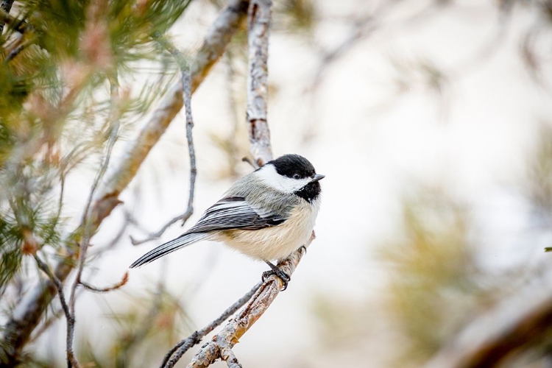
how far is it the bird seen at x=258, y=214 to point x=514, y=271 Roughly 152 millimeters in a straight line.
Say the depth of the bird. Roughly 426 millimeters.
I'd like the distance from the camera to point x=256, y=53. The depth is 411 millimeters.
